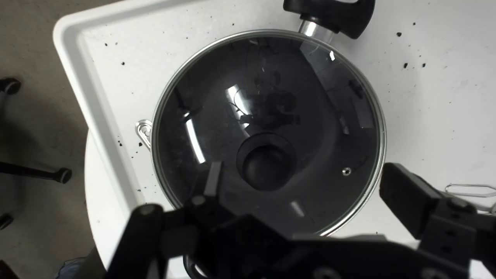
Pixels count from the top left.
grip width for the dark round knob @ <267, 166> (inches)	1.7
